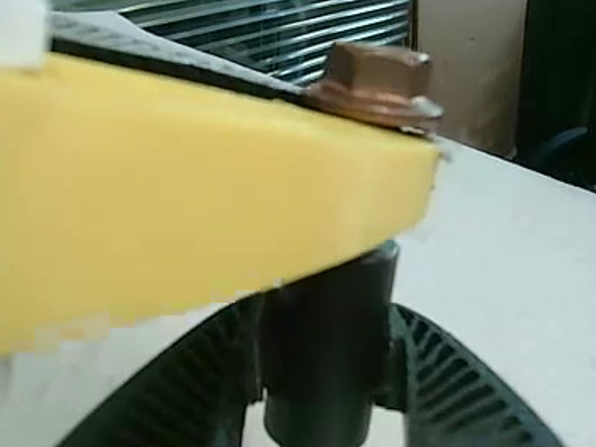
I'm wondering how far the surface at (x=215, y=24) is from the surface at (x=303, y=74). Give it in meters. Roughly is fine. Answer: I get 0.21 meters.
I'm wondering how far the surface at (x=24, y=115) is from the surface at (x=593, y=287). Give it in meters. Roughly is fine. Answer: I get 0.37 meters.
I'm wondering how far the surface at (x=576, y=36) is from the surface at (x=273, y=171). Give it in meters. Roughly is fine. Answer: I get 1.86 meters.
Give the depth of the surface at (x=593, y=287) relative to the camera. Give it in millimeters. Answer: Close to 380 millimeters.
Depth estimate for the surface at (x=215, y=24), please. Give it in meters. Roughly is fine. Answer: About 1.04 meters from the camera.
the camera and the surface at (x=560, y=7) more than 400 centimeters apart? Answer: no
